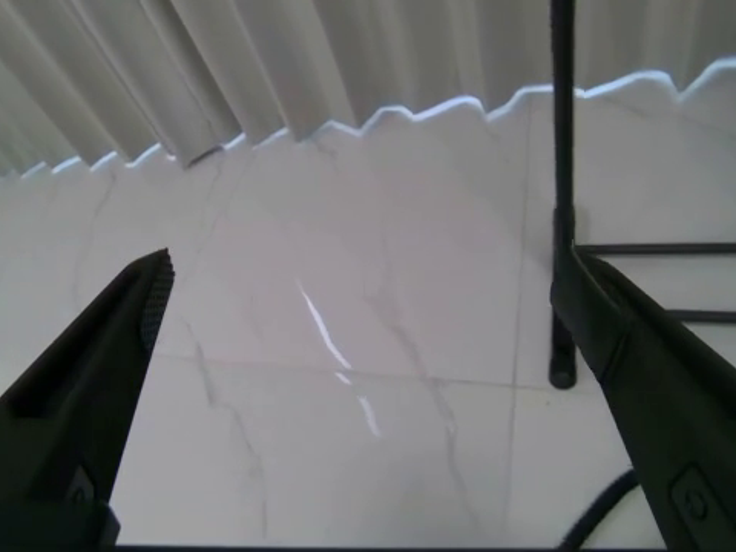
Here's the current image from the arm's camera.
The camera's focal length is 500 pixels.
(1) Give the depth of pixel (465, 416) relative to the camera.
Solution: The distance from the camera to pixel (465, 416) is 84.0 cm.
(2) Give the depth of pixel (146, 170) relative to the camera.
Solution: The distance from the camera to pixel (146, 170) is 162.2 cm.
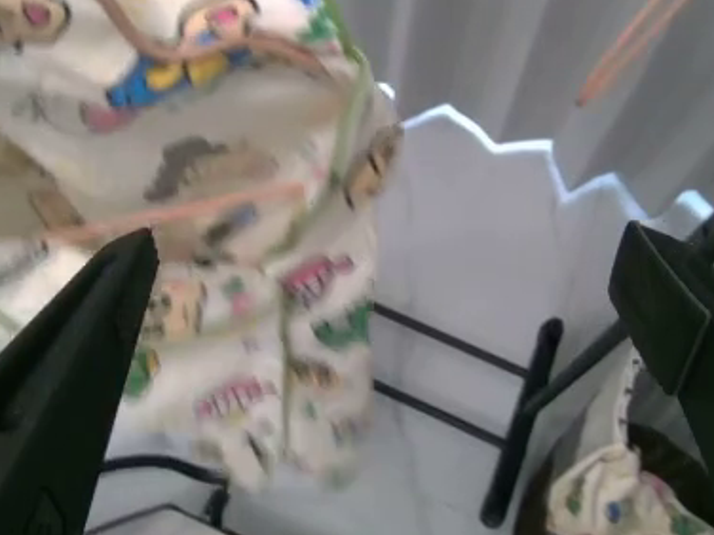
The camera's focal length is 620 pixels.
(3) Give the depth of pixel (519, 129) relative to the camera.
Solution: The distance from the camera to pixel (519, 129) is 139.4 cm.
(4) Give the depth of pixel (545, 329) relative to the camera.
Solution: The distance from the camera to pixel (545, 329) is 122.8 cm.
